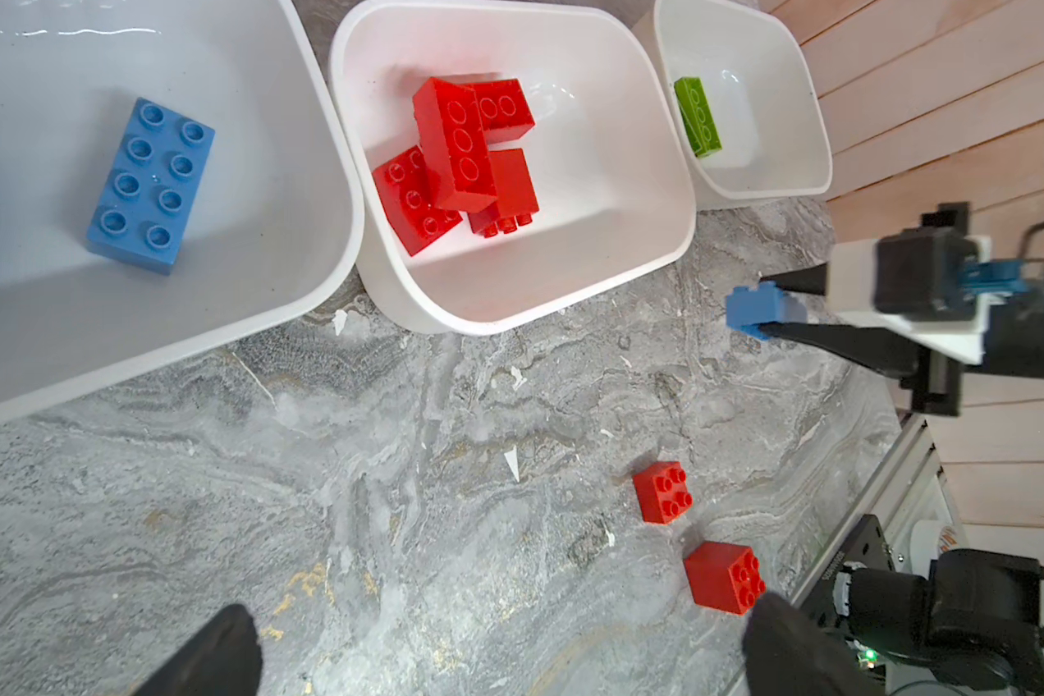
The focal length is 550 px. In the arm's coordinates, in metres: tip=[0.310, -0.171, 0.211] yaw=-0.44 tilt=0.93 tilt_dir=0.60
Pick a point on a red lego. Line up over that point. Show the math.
Red lego: pixel (421, 224)
Spot straight below the gripper: (262, 540)
Error right in the image ≈ 0.058 m
Error up in the image ≈ 0.150 m
Image right, in the arm's axes = (cos(yaw), sin(yaw)) = (cos(-0.44), sin(-0.44)) = (0.905, -0.426)
Image up, in the arm's axes = (-sin(yaw), cos(yaw)) = (0.426, 0.905)
Move = error right × image right + error up × image up = 0.058 × (0.905, -0.426) + 0.150 × (0.426, 0.905) = (0.116, 0.111) m
New position = tip + move = (0.310, -0.171) + (0.116, 0.111) = (0.426, -0.060) m
Distance to move = √(0.116² + 0.111²) = 0.161 m
Lined up before moving (within 0.02 m)? 0.161 ≥ 0.02, so no
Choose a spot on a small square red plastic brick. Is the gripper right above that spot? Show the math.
Small square red plastic brick: pixel (722, 566)
Spot straight below the gripper: (262, 540)
Error right in the image ≈ 0.293 m
Error up in the image ≈ -0.027 m
Image right, in the arm's axes = (cos(yaw), sin(yaw)) = (cos(-0.44), sin(-0.44)) = (0.905, -0.426)
Image up, in the arm's axes = (-sin(yaw), cos(yaw)) = (0.426, 0.905)
Move = error right × image right + error up × image up = 0.293 × (0.905, -0.426) + (-0.027) × (0.426, 0.905) = (0.254, -0.149) m
New position = tip + move = (0.310, -0.171) + (0.254, -0.149) = (0.564, -0.320) m
Distance to move = √(0.254² + (-0.149)²) = 0.294 m
Lined up (within 0.02 m)? 0.294 ≥ 0.02, so no
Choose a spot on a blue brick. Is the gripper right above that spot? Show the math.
Blue brick: pixel (164, 152)
Spot straight below the gripper: (262, 540)
Error right in the image ≈ -0.063 m
Error up in the image ≈ 0.150 m
Image right, in the arm's axes = (cos(yaw), sin(yaw)) = (cos(-0.44), sin(-0.44)) = (0.905, -0.426)
Image up, in the arm's axes = (-sin(yaw), cos(yaw)) = (0.426, 0.905)
Move = error right × image right + error up × image up = -0.063 × (0.905, -0.426) + 0.150 × (0.426, 0.905) = (0.007, 0.163) m
New position = tip + move = (0.310, -0.171) + (0.007, 0.163) = (0.317, -0.008) m
Distance to move = √(0.007² + 0.163²) = 0.163 m
Lined up (within 0.02 m)? 0.163 ≥ 0.02, so no
